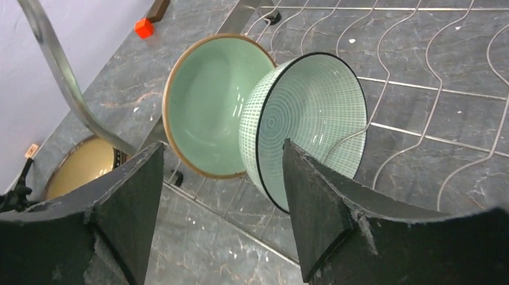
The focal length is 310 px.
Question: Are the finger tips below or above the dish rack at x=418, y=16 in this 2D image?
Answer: Below.

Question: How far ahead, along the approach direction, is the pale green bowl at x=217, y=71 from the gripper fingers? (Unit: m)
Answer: 0.119 m.

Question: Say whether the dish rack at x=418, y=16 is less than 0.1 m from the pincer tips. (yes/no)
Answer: No.

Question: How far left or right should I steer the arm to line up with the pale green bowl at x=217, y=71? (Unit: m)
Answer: Left by 0.006 m.

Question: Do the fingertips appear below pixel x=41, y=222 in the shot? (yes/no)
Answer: No.

